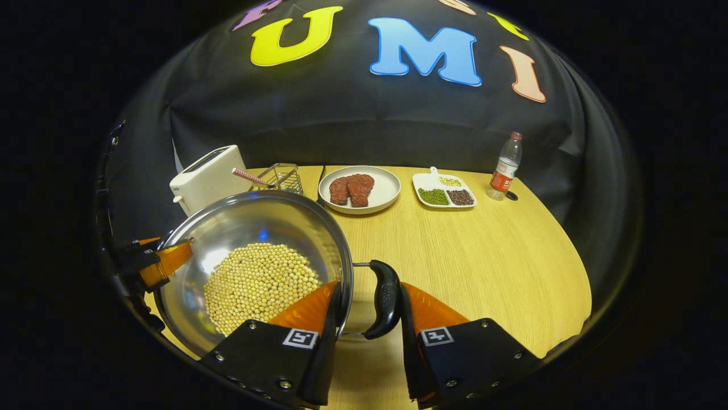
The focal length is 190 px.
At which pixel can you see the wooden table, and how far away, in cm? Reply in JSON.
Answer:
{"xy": [483, 256], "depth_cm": 29.1}

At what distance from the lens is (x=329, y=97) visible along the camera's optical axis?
446 mm

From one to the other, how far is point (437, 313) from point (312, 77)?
0.634 meters

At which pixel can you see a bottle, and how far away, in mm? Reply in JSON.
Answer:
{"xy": [505, 166], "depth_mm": 369}

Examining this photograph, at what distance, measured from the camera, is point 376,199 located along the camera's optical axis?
44.3cm

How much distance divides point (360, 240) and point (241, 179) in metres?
0.402

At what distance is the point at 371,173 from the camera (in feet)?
1.732

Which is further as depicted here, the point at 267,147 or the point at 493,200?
the point at 267,147

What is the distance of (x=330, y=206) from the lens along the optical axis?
1.316ft

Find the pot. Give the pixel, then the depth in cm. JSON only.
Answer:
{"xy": [256, 219], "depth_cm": 22.8}

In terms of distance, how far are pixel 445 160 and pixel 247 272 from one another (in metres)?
0.630

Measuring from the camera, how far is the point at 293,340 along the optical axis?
2.27 inches

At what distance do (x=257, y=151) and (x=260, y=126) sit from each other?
0.380 feet

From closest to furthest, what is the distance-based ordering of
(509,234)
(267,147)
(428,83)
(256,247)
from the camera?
(256,247) < (509,234) < (428,83) < (267,147)

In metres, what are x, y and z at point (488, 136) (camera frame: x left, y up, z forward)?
(-0.417, 0.275, 0.464)

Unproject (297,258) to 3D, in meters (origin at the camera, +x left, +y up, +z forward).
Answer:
(0.086, -0.072, 0.216)

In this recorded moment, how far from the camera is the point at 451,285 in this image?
25.4cm

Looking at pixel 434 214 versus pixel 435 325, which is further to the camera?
pixel 434 214

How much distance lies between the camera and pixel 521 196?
439 mm

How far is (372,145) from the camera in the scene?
554mm
